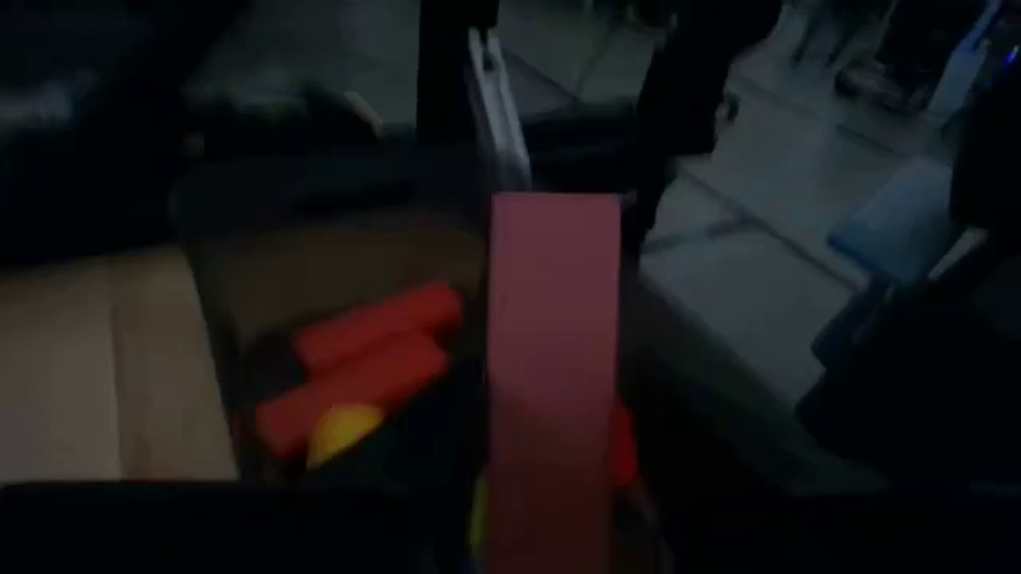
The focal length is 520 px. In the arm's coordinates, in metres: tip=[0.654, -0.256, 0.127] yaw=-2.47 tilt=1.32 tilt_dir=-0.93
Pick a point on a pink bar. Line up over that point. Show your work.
Pink bar: at (555, 367)
Going straight down, the gripper lands at: (561, 382)
Offset right in the picture ≈ -0.005 m
Offset up in the picture ≈ -0.013 m (measured parallel to the ground, though from here the point appears above the landing spot)
Picture right, in the arm's axes = (cos(yaw), sin(yaw)) = (cos(-2.47), sin(-2.47)) = (-0.783, -0.622)
Picture up, in the arm's axes = (-sin(yaw), cos(yaw)) = (0.622, -0.783)
Move = offset right × picture right + offset up × picture up = -0.005 × (-0.783, -0.622) + (-0.013) × (0.622, -0.783) = (-0.004, 0.013) m
Goal = tip + move = (0.654, -0.256) + (-0.004, 0.013) = (0.650, -0.243) m
Length of the move = √((-0.004)² + 0.013²) = 0.014 m
Lined up to begin with (within 0.02 m)? 0.014 < 0.02, so yes
